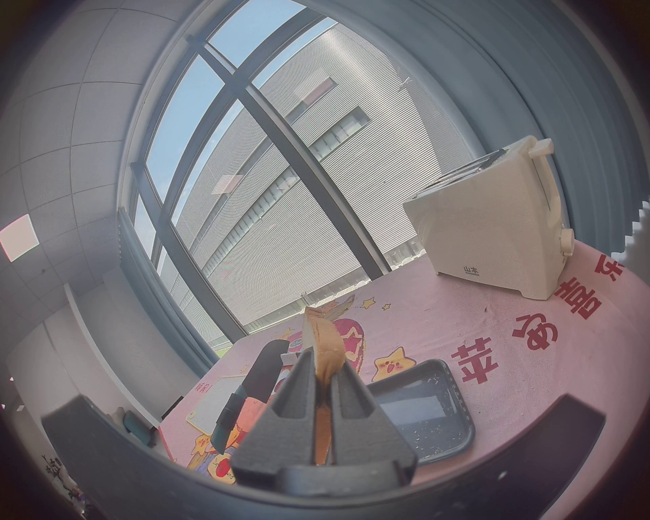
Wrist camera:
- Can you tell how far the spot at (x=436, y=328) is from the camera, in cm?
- 20.0 cm
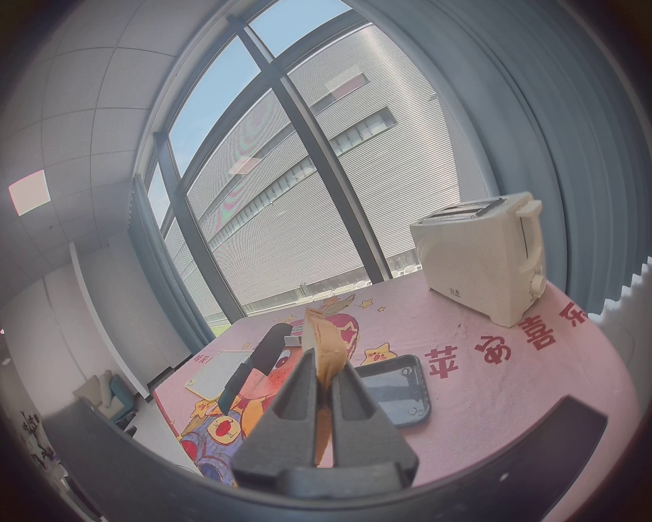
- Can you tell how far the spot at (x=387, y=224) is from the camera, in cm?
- 75.9 cm
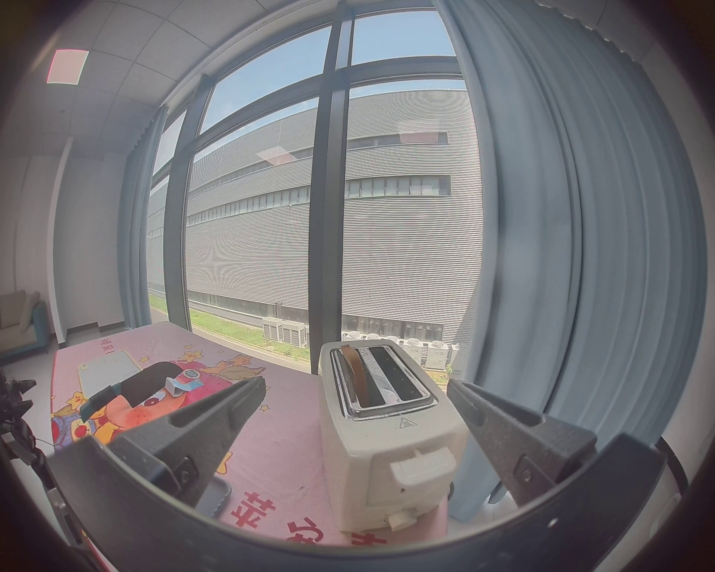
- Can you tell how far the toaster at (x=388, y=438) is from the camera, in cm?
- 12.0 cm
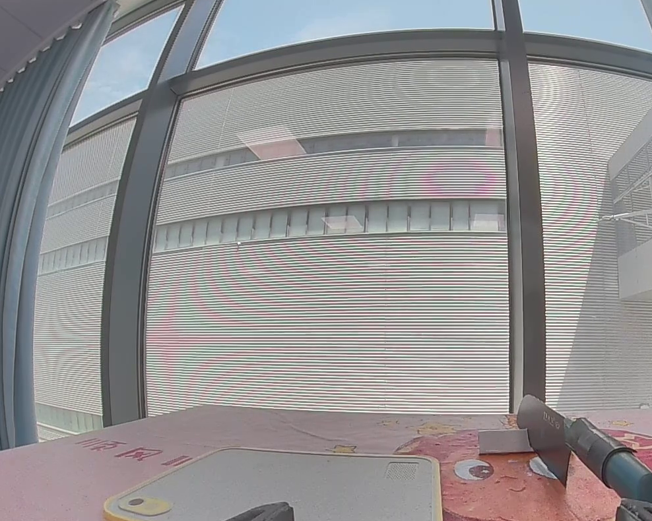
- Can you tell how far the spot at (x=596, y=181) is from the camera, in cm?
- 80.6 cm
